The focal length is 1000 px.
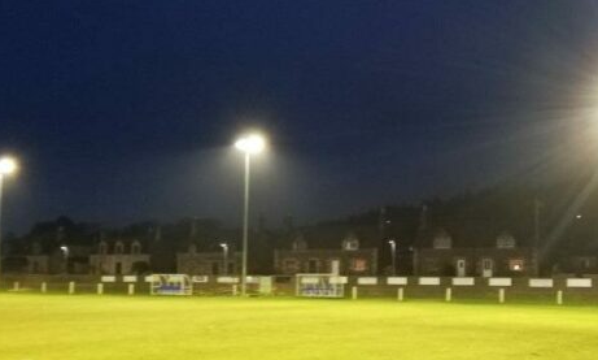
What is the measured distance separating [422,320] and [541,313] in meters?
9.04

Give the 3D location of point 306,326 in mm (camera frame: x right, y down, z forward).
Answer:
(247, 4610, 31672)

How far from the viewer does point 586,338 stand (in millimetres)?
26873

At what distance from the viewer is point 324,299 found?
63.1 meters

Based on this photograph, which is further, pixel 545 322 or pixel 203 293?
pixel 203 293

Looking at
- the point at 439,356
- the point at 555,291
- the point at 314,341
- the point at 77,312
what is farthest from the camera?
the point at 555,291

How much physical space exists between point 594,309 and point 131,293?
35563 millimetres

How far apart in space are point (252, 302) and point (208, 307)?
9.05 metres

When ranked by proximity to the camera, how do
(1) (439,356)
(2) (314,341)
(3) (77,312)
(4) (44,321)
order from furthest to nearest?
(3) (77,312) → (4) (44,321) → (2) (314,341) → (1) (439,356)

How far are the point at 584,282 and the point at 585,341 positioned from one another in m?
37.0

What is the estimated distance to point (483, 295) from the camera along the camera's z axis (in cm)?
6321

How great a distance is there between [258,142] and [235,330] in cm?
3348

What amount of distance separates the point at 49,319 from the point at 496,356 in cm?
1936

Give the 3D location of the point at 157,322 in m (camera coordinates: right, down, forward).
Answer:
(-4.67, 4.71, 33.39)

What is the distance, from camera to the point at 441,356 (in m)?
21.0

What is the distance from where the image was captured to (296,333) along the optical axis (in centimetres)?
2848

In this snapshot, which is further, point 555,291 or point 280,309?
point 555,291

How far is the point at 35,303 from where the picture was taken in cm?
5149

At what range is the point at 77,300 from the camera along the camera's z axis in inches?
2229

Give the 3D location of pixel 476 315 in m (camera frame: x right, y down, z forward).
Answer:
(7.27, 5.52, 40.96)

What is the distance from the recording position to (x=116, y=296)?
6581 cm

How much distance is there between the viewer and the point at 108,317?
121ft

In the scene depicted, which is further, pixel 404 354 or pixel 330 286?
pixel 330 286
